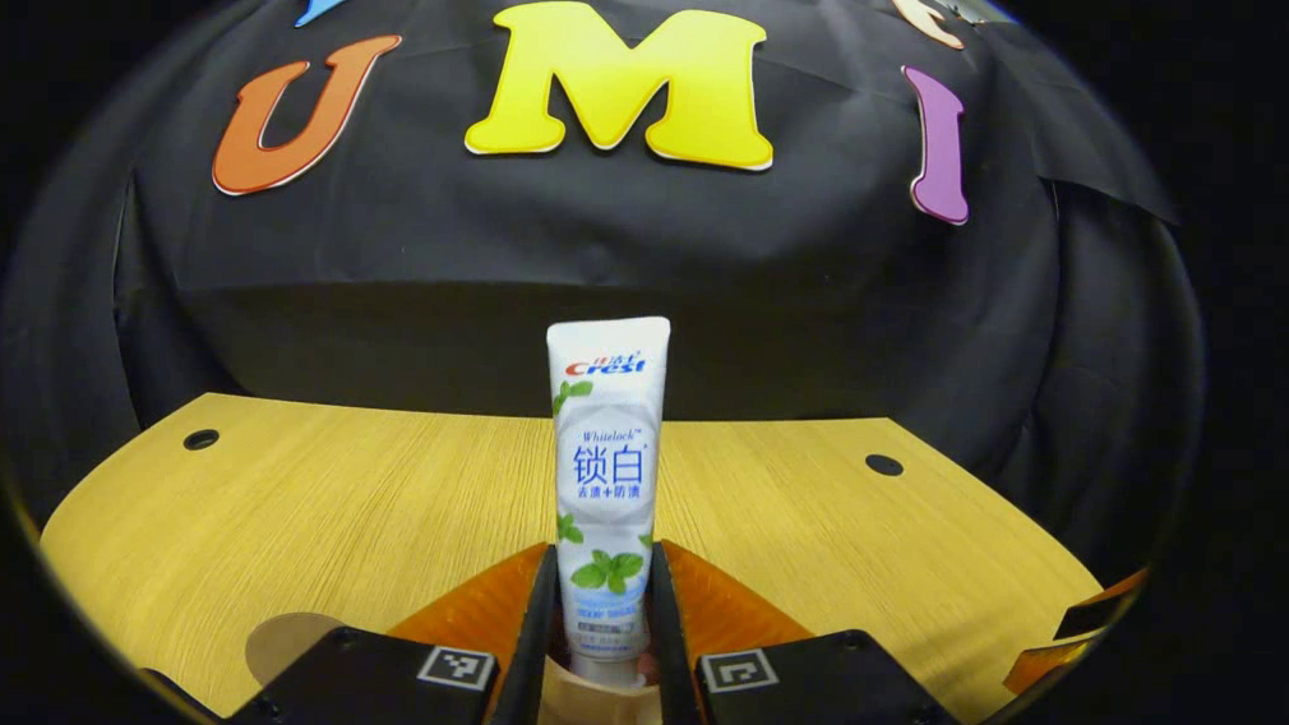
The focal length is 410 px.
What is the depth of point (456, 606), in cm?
9.4
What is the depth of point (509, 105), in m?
0.363
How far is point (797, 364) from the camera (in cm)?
52.3
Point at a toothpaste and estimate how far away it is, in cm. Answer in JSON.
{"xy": [605, 354], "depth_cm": 11.6}
